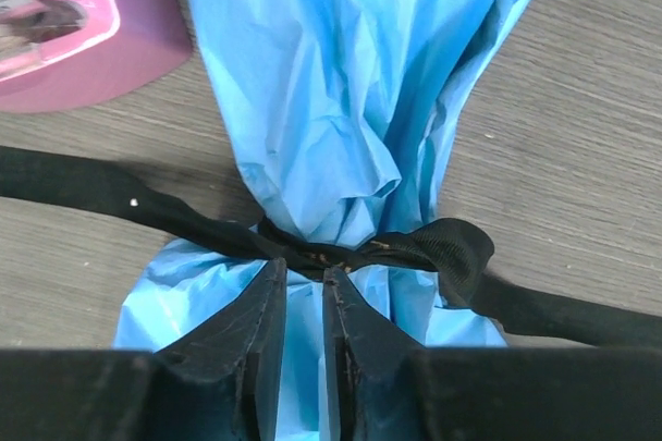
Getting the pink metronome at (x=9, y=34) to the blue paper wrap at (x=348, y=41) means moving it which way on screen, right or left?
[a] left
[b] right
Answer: [b] right
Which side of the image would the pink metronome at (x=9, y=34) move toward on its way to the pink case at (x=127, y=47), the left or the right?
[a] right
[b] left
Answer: [a] right
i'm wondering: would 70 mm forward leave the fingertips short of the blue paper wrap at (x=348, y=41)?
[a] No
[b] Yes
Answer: [a] No
